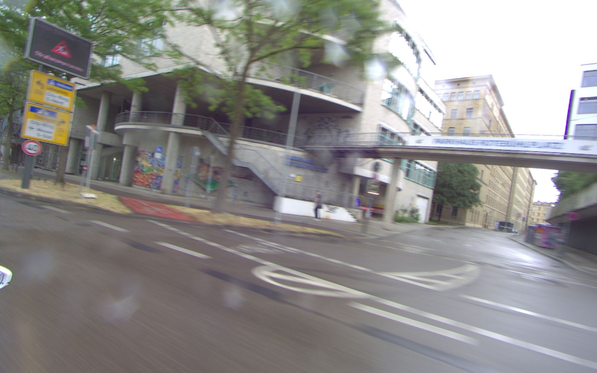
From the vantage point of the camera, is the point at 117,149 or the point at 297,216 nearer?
the point at 297,216

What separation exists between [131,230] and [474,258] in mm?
12547

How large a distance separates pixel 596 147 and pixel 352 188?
47.4ft

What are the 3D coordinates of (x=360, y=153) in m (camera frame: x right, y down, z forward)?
(4.38, -2.90, 22.18)

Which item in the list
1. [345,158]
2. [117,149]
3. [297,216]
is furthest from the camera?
[117,149]

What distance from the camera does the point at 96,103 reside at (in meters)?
35.7

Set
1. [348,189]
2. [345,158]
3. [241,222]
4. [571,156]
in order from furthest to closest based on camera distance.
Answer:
1. [348,189]
2. [345,158]
3. [571,156]
4. [241,222]

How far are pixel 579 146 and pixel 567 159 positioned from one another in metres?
0.70

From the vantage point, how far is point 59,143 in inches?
519

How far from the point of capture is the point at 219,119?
115 ft

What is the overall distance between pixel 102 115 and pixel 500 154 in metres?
34.3

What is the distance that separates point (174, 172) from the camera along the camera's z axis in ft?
74.9

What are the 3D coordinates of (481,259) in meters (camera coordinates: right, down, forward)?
(7.42, 2.55, 12.53)

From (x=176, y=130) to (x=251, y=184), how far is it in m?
6.60

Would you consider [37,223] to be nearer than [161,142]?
Yes

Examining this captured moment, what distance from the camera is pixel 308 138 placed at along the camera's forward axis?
2710 cm

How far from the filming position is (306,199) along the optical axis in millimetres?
23015

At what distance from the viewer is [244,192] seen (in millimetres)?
23145

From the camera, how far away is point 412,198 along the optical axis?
39834 mm

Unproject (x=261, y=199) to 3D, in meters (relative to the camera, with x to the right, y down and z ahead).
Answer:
(-2.95, 0.30, 23.27)

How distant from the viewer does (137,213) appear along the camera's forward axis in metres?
11.9

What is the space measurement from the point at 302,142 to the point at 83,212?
1942 centimetres

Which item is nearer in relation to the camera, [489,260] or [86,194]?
[489,260]
